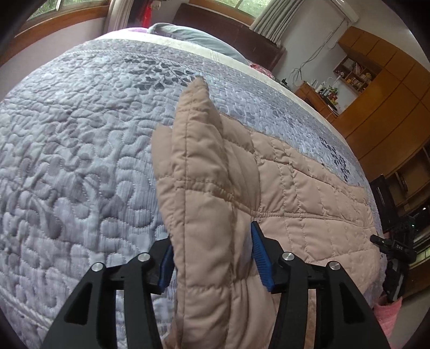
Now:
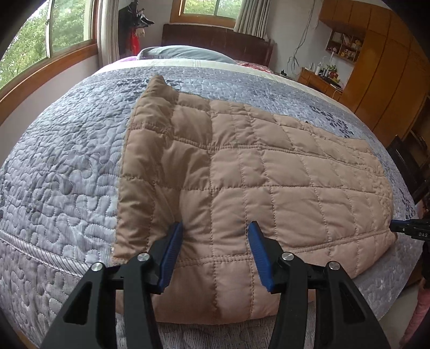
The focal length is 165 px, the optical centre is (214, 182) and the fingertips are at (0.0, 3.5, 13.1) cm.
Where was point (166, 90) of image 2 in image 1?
[213, 110]
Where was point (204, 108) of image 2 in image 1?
[250, 148]
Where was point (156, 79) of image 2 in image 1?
[203, 89]
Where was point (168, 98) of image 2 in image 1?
[216, 126]
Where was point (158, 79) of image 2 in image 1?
[206, 89]
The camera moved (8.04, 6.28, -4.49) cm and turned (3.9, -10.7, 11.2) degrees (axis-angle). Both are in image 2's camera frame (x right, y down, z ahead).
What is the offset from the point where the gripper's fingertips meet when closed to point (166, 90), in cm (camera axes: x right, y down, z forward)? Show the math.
In image 1: (213, 110)
Lens distortion: too large to triangulate
Estimated depth ≈ 18.8 cm
Right of the camera ≈ -6.4 cm
Down from the camera ≈ -12.2 cm
Offset = (right, down, depth) − fingertips = (-6.4, -12.2, 18.8) − (0.0, 3.5, 13.1) = (-6.4, -15.7, 5.7) cm
Would the fingertips close on that exact spot? no
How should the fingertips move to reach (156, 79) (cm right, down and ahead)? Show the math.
In image 1: (203, 89)
Lens distortion: too large to triangulate
Estimated depth ≈ 18.6 cm
Right of the camera ≈ -8.2 cm
Down from the camera ≈ -14.4 cm
Offset = (right, down, depth) − fingertips = (-8.2, -14.4, 18.6) − (0.0, 3.5, 13.1) = (-8.2, -17.9, 5.5) cm
Would the fingertips close on that exact spot? no
